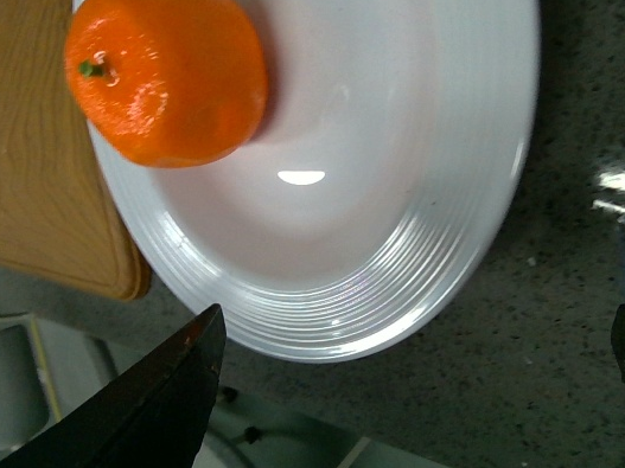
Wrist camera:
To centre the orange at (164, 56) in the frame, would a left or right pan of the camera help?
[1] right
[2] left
[2]
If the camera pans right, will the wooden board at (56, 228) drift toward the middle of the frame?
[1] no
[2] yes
[1]
